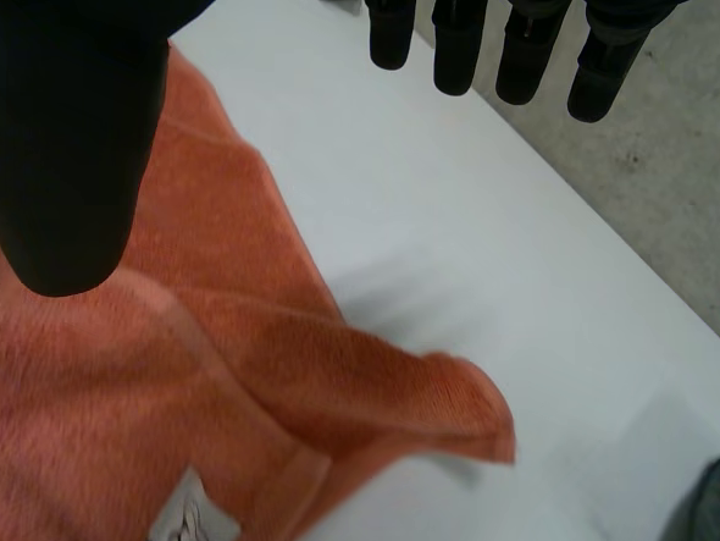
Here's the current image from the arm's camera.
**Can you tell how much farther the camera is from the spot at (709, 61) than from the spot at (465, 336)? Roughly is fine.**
15 centimeters

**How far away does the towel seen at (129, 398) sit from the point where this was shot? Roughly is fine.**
21 centimeters

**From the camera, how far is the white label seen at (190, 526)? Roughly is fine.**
19 centimeters

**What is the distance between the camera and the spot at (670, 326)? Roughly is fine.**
51 centimeters

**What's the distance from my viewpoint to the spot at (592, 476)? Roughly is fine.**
32 centimeters

